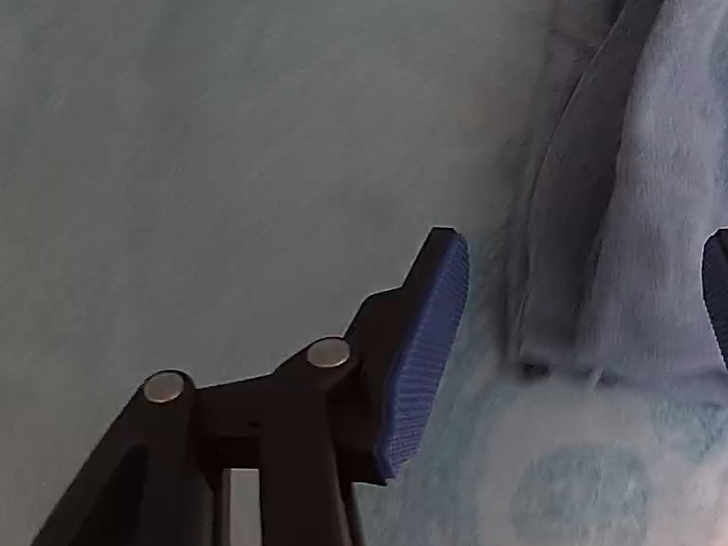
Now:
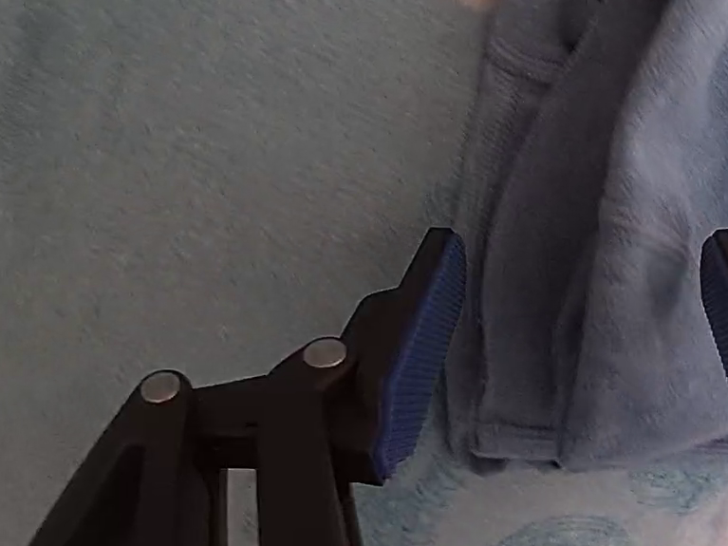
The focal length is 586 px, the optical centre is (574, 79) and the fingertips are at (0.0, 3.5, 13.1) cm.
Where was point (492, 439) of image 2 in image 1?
[539, 350]
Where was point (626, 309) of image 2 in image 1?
[645, 245]
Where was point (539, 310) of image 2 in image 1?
[574, 240]
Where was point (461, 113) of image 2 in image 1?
[532, 75]
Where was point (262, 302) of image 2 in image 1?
[366, 222]
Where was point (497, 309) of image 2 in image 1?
[540, 235]
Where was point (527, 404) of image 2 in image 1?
[566, 318]
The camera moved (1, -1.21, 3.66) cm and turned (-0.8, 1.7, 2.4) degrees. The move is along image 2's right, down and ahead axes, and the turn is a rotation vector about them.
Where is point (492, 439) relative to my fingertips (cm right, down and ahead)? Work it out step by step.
Match in image 1: (539, 350)
Lens distortion: too large to triangulate
Estimated depth ≈ 13.1 cm
Right of the camera ≈ -2.2 cm
Down from the camera ≈ 9.4 cm
From the fingertips = (right, down, depth) − fingertips = (-2.2, 9.4, 13.1) − (0.0, 3.5, 13.1) = (-2.2, 5.9, 0.0) cm
Between the fingers? no
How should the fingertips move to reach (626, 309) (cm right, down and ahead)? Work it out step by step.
Match in image 1: (645, 245)
Lens distortion: too large to triangulate
Estimated depth ≈ 12.8 cm
Right of the camera ≈ 1.2 cm
Down from the camera ≈ 5.3 cm
From the fingertips = (right, down, depth) − fingertips = (1.2, 5.3, 12.8) − (0.0, 3.5, 13.1) = (1.2, 1.8, -0.3) cm
Between the fingers? maybe
